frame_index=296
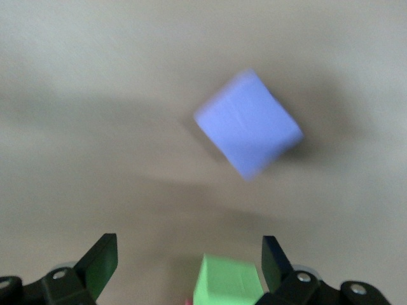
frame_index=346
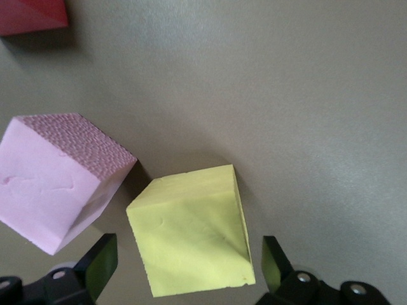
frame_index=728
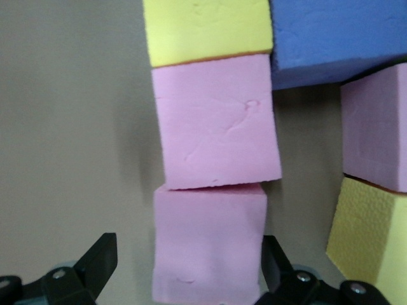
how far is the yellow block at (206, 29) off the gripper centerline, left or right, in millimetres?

Right 11 millimeters.

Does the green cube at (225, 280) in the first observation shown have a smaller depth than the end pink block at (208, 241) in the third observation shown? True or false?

False.

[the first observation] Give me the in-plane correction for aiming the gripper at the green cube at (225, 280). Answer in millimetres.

Right 31 millimeters, down 68 millimeters.

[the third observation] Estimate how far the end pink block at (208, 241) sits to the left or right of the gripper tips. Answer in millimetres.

Right 12 millimeters.

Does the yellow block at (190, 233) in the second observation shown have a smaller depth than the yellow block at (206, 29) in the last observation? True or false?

False.

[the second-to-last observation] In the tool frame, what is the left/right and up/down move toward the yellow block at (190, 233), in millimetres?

Right 2 millimeters, up 21 millimeters.

